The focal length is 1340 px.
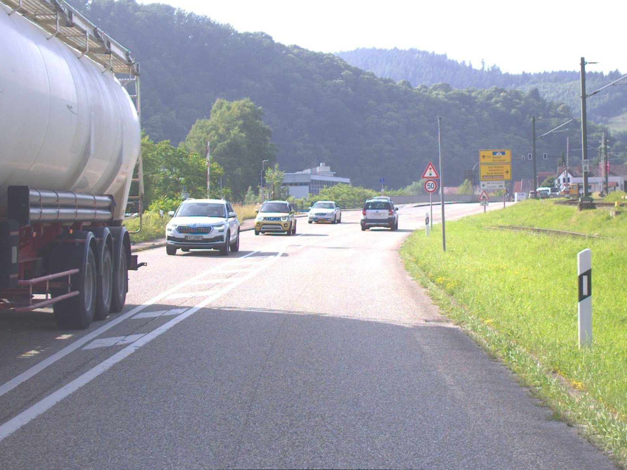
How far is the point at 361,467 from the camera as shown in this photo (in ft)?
25.5

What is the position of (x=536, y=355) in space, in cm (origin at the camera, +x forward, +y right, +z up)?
(1242, 206, -111)

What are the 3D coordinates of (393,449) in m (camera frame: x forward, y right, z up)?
(8.33, 0.49, -1.32)

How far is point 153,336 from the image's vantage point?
15.1 metres

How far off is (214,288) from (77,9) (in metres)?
8.52

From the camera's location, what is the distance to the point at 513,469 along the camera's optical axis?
7.69 meters

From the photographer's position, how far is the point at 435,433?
8938 mm

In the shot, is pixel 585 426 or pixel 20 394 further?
pixel 20 394

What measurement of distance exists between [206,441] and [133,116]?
1088cm

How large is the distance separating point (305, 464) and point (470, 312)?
10541 millimetres

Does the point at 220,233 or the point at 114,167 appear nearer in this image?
the point at 114,167

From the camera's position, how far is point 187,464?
25.4 feet

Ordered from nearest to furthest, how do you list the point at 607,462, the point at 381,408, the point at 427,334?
the point at 607,462
the point at 381,408
the point at 427,334

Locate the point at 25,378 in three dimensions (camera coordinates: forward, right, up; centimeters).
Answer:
(1147, -246, -122)

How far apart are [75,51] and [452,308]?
6.85 metres

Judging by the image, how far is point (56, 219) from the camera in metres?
14.1

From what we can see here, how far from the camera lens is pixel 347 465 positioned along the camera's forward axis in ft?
25.7

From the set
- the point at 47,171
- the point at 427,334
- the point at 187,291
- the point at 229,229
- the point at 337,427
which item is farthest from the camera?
the point at 229,229

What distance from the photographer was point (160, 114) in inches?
871

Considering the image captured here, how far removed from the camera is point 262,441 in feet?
28.2

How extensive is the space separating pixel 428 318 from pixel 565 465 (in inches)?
395

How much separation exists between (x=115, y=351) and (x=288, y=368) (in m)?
2.14

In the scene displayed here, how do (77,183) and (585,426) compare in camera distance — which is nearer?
(585,426)
